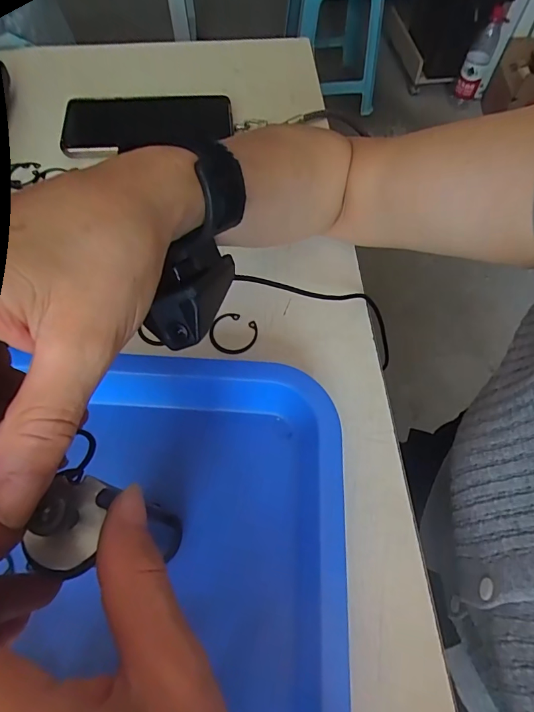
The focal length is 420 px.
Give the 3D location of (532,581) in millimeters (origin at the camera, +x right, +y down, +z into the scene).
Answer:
(127, 108, 203)

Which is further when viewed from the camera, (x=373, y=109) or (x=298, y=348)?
(x=373, y=109)

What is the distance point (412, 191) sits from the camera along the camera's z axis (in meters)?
0.281

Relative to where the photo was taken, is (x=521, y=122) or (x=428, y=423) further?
(x=428, y=423)

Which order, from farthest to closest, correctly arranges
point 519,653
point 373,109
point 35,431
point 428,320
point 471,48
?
point 373,109, point 471,48, point 428,320, point 519,653, point 35,431

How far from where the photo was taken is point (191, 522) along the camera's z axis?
26.6 cm

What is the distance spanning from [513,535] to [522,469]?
34mm

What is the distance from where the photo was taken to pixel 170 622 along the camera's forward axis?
0.119 m

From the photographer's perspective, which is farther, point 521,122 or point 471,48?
point 471,48

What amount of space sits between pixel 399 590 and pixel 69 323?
23.5cm

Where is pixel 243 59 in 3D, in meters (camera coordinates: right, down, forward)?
(-0.025, -0.316, 0.453)

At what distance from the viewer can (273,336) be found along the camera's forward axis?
0.325m

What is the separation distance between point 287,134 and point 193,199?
121mm

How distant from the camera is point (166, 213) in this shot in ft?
0.495

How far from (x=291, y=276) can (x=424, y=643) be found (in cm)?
26.2

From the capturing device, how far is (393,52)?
1.520 meters

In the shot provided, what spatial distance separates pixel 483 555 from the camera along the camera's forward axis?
0.780ft

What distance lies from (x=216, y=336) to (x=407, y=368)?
1038 millimetres

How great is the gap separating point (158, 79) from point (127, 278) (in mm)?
485

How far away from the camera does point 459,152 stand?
257 millimetres

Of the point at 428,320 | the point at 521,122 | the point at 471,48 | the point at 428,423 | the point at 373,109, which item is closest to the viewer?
the point at 521,122

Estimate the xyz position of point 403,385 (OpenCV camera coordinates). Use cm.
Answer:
(41.2, 8.9, 127.4)

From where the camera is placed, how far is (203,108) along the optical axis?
42.4 centimetres
